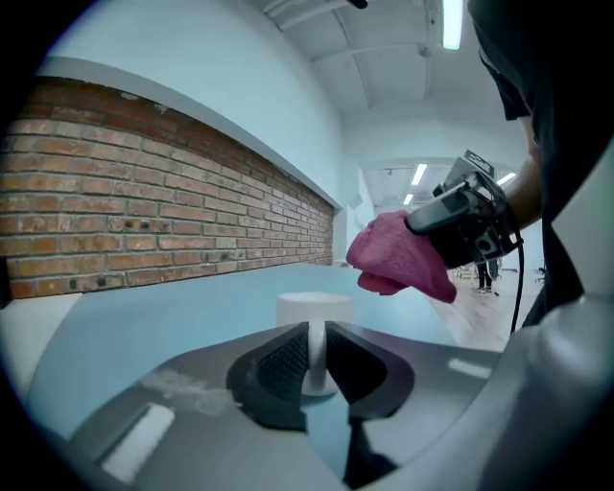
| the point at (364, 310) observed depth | 31.8cm |
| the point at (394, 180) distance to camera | 322.5cm |
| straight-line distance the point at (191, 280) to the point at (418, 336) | 70.1cm |
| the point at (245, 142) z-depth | 57.2cm |
